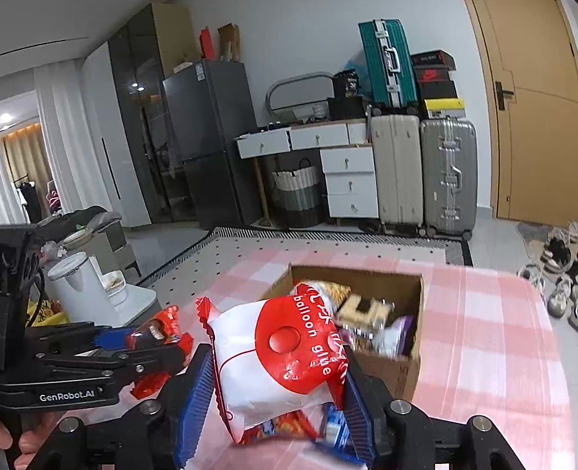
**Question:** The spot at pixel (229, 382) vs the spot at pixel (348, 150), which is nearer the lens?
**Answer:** the spot at pixel (229, 382)

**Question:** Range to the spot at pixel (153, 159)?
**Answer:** 318.7 centimetres

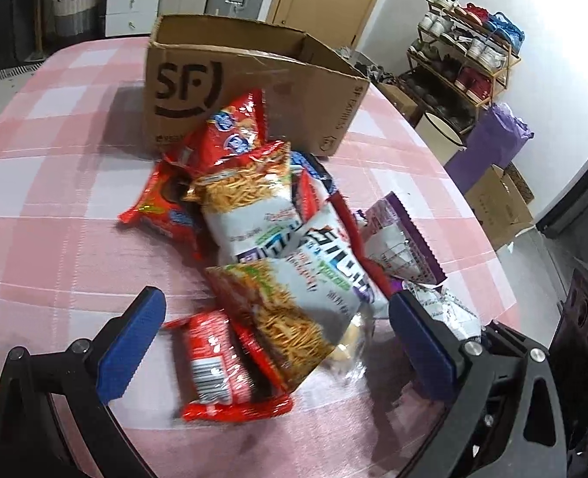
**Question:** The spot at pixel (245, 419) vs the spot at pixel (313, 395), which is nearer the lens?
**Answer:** the spot at pixel (245, 419)

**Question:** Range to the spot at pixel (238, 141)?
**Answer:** 22.7 centimetres

